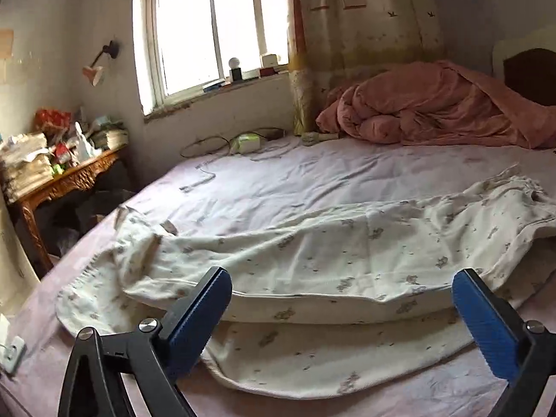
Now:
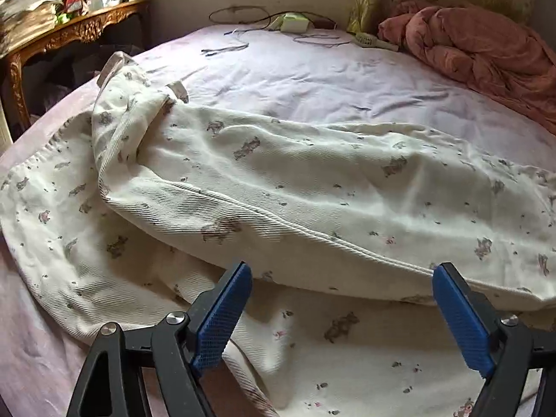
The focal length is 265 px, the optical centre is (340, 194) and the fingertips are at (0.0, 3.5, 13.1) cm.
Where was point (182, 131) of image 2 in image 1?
[169, 255]
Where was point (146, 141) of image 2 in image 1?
[148, 261]
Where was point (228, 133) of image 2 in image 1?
[196, 254]
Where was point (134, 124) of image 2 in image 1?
[135, 253]
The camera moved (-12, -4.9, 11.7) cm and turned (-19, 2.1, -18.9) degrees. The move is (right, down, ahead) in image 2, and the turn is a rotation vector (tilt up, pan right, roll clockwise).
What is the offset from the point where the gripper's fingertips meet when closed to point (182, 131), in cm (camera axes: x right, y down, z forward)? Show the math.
Match in image 1: (169, 255)
Lens distortion: too large to triangulate
Estimated depth ≈ 20.8 cm
Right of the camera ≈ -14.6 cm
Down from the camera ≈ -5.8 cm
From the fingertips = (right, down, depth) - fingertips = (-14.6, -5.8, 20.8) - (0.0, 3.5, 13.1) = (-14.6, -9.3, 7.7) cm
Between the fingers? no
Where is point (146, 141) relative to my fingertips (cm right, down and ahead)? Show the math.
Match in image 1: (148, 261)
Lens distortion: too large to triangulate
Estimated depth ≈ 18.9 cm
Right of the camera ≈ -17.7 cm
Down from the camera ≈ -4.7 cm
From the fingertips = (right, down, depth) - fingertips = (-17.7, -4.7, 18.9) - (0.0, 3.5, 13.1) = (-17.7, -8.2, 5.8) cm
Between the fingers? no
